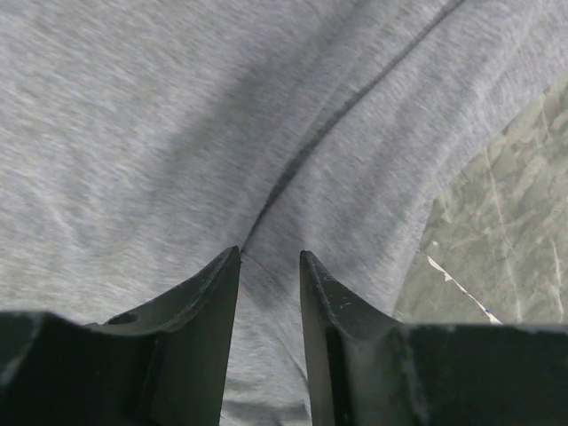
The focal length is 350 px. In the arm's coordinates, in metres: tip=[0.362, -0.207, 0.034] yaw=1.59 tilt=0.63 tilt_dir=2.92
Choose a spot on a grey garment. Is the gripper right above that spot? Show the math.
Grey garment: at (176, 130)
Where the gripper would land: (263, 240)
Gap right in the image ~ -0.037 m
Gap up in the image ~ 0.052 m
Image right, in the arm's axes = (cos(yaw), sin(yaw)) = (cos(1.59), sin(1.59)) = (-0.019, 1.000)
Image up, in the arm's axes = (-sin(yaw), cos(yaw)) = (-1.000, -0.019)
Move = gap right * image right + gap up * image up = -0.037 * (-0.019, 1.000) + 0.052 * (-1.000, -0.019) = (-0.051, -0.038) m
Target = tip + move = (0.362, -0.207) + (-0.051, -0.038) = (0.311, -0.245) m
Length of the move = sqrt((-0.051)**2 + (-0.038)**2) = 0.064 m
Lined up (within 0.02 m)? 0.064 >= 0.02, so no
